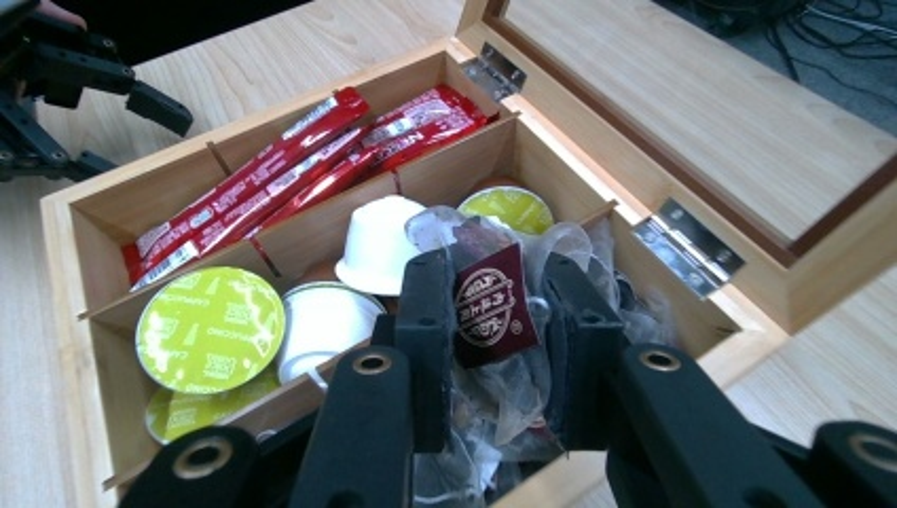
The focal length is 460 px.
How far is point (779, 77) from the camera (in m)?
0.34
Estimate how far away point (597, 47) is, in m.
0.38
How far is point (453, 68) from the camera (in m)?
0.26
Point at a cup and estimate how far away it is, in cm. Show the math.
Position in the image: (377, 252)
Opposite edges: (367, 290), (397, 195)
Span in pixels = √((397 − 367)² + (290 − 195)²) = 100 px
Real span ≈ 4.3 cm
Distance from the camera = focal length × real span / span in pixels = 460 × 4.3 / 100 = 19.8 cm
